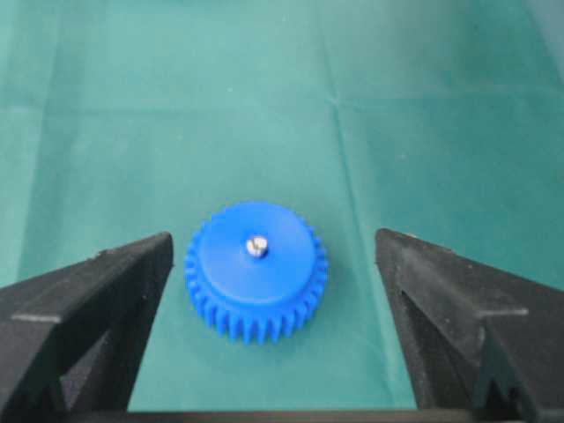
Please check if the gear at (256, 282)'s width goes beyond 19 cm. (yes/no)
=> no
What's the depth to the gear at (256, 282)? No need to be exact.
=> around 35 cm
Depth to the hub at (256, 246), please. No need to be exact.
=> around 35 cm
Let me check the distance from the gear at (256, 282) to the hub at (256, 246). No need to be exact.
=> around 2 cm
